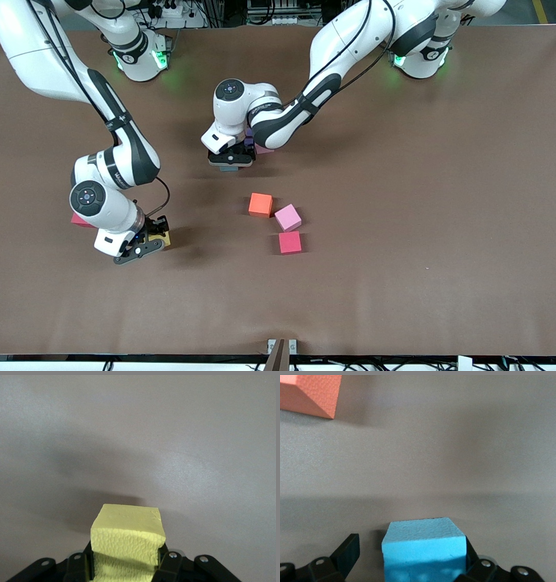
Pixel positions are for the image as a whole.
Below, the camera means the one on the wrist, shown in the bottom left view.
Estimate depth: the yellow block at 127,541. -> 4.7 inches.
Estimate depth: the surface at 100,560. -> 4.8 inches.
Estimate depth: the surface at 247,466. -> 8.8 inches.
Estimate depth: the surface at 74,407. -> 8.4 inches.
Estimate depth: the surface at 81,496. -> 8.8 inches.
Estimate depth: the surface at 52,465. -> 8.7 inches.
